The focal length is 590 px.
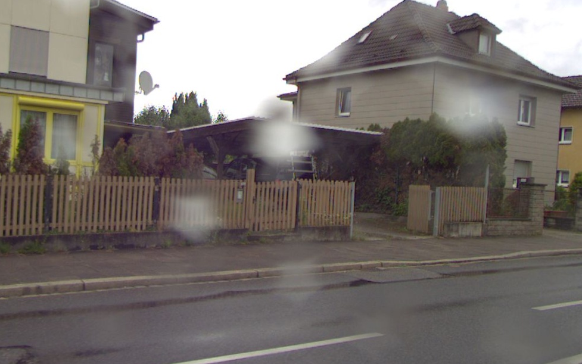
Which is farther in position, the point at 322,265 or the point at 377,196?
the point at 377,196

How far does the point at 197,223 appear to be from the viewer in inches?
444

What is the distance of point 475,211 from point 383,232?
3570mm

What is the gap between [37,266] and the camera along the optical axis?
25.8 ft

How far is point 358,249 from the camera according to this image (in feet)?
38.7

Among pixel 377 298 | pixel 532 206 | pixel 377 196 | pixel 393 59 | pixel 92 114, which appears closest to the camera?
pixel 377 298

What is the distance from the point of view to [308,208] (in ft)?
43.4

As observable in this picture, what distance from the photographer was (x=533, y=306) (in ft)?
25.6

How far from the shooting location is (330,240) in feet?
41.4

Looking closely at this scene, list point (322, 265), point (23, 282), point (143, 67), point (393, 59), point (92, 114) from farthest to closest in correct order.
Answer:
point (393, 59), point (143, 67), point (92, 114), point (322, 265), point (23, 282)

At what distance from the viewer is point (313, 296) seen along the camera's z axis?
13.0 metres

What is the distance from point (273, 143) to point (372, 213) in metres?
4.80

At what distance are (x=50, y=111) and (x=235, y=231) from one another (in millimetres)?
8016

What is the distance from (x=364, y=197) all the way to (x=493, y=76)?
11.0 m

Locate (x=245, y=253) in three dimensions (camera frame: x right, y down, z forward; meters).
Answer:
(-0.81, 1.21, 10.35)

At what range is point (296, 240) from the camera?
40.4 feet

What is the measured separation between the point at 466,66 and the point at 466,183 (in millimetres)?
11182

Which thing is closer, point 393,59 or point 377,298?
point 377,298

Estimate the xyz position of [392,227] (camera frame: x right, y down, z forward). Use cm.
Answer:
(267, 118, 1667)

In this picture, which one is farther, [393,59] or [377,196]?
[393,59]

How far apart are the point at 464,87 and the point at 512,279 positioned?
18590 millimetres

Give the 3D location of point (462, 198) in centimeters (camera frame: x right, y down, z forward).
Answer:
(450, 43, 1687)

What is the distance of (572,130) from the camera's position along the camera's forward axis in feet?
138
